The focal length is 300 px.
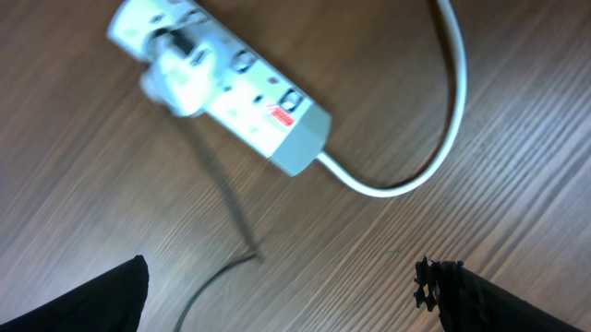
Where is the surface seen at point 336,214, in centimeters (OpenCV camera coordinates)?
(4.4, 5.0, 30.1)

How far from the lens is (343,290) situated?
1.014 ft

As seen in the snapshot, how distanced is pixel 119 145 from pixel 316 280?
236mm

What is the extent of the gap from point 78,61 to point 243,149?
0.571 feet

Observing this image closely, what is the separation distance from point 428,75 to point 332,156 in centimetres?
12.4

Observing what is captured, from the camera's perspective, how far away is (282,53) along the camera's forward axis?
28.6 cm

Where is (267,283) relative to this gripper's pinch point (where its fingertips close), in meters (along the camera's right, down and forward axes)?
(-0.026, 0.086, 0.210)

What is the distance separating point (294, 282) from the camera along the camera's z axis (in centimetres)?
30.6

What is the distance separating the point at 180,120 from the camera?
287 mm

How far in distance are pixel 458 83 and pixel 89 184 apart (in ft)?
1.228

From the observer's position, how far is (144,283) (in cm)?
9.4

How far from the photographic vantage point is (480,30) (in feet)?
0.957

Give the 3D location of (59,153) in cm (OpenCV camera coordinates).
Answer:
(-22.4, -1.1, 28.5)

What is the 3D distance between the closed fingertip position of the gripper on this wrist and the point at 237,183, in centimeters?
20.7

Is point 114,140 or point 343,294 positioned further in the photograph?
point 343,294

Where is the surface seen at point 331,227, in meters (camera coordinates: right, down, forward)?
(0.039, 0.063, 0.302)

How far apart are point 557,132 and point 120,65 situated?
0.438 metres

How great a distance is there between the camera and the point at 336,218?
302 millimetres

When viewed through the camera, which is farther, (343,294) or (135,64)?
(343,294)

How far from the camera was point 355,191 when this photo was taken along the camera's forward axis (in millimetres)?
300

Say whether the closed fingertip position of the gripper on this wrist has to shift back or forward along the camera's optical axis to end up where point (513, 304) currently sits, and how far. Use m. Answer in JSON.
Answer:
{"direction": "back", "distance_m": 0.029}

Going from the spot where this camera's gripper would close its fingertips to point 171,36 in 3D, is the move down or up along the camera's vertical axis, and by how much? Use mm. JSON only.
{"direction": "up", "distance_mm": 132}

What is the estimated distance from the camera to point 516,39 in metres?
0.294

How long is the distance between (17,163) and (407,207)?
38.4cm
